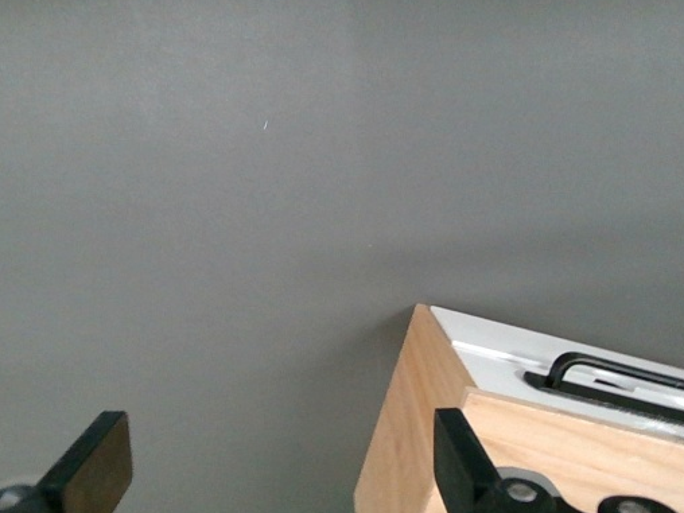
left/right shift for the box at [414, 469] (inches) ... 3.7 to the right
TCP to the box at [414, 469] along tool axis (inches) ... 10.6
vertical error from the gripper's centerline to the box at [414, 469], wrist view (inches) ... 6.0 down
